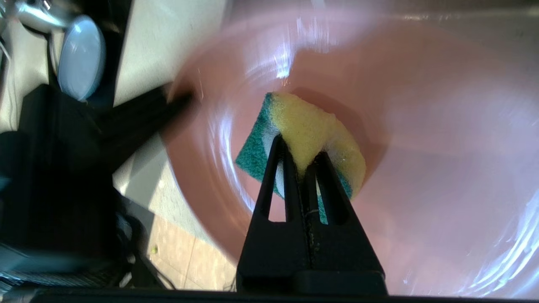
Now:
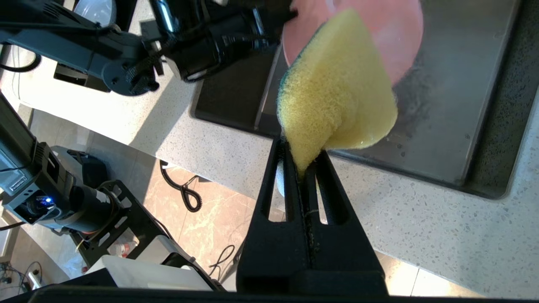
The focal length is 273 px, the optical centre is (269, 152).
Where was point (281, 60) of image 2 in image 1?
hidden
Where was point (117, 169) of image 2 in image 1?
hidden
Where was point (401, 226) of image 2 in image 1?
out of view
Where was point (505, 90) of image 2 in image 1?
out of view
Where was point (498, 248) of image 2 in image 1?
out of view
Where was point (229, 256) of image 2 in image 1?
hidden
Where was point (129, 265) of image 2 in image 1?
out of view
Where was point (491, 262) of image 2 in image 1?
out of view
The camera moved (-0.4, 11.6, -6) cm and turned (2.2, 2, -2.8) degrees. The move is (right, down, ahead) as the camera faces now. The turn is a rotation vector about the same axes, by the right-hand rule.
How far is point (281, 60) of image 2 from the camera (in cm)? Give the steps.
In image 1: hidden, so can't triangulate
Depth by eye ≈ 68.8 cm
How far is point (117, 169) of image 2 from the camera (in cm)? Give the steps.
In image 1: hidden, so can't triangulate
Depth by eye ≈ 207.9 cm
